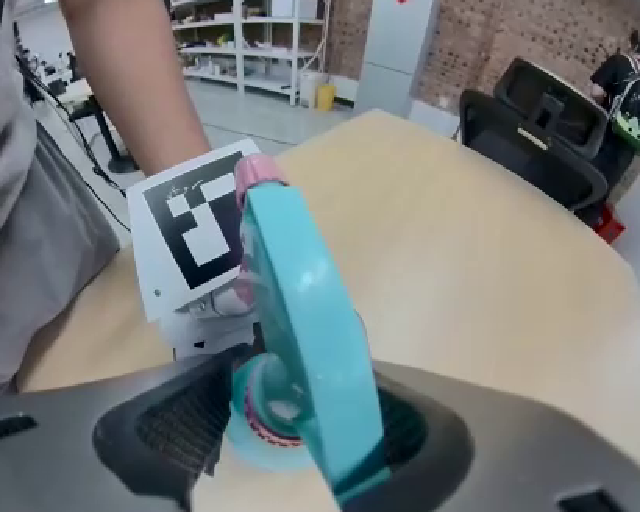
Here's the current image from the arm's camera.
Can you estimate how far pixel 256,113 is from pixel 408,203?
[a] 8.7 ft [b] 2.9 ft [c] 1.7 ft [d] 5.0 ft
a

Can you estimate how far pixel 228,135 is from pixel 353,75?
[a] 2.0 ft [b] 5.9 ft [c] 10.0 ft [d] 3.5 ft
b

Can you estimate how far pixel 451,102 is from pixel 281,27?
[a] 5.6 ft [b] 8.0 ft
b

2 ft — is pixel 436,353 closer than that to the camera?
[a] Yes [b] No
a

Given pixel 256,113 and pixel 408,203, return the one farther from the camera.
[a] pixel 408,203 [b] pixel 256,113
b

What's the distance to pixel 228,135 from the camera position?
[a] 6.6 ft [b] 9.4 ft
a

